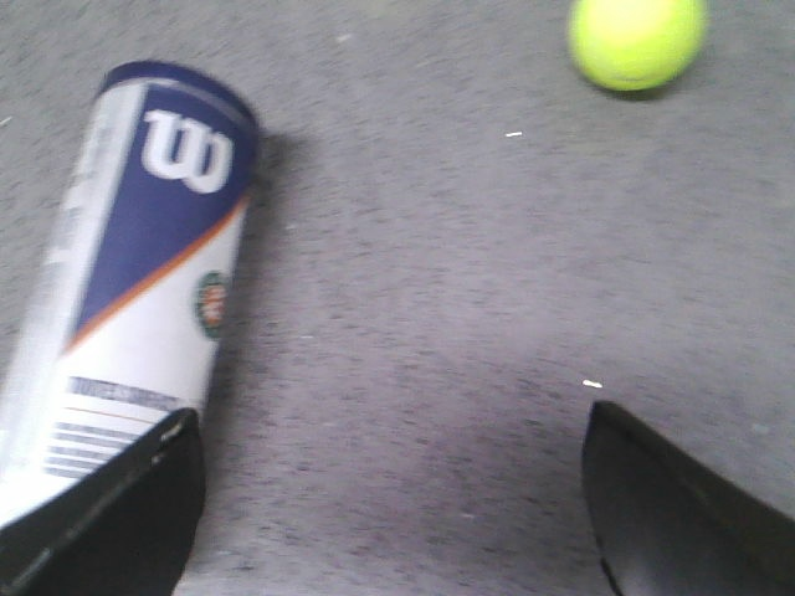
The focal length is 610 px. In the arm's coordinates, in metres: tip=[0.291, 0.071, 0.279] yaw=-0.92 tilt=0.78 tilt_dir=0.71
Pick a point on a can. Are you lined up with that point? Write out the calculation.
Can: at (117, 348)
Going straight down, the gripper lands at: (432, 513)
Offset right in the picture ~ -0.115 m
Offset up in the picture ~ 0.057 m
Picture right, in the arm's axes = (cos(yaw), sin(yaw)) = (cos(-0.92), sin(-0.92)) = (0.606, -0.796)
Picture up, in the arm's axes = (-sin(yaw), cos(yaw)) = (0.796, 0.606)
Move = offset right * picture right + offset up * picture up = -0.115 * (0.606, -0.796) + 0.057 * (0.796, 0.606) = (-0.024, 0.126) m
Target = tip + move = (0.291, 0.071) + (-0.024, 0.126) = (0.267, 0.197) m
Length of the move = sqrt((-0.024)**2 + 0.126**2) = 0.128 m
Lined up (within 0.02 m)? 0.128 >= 0.02, so no
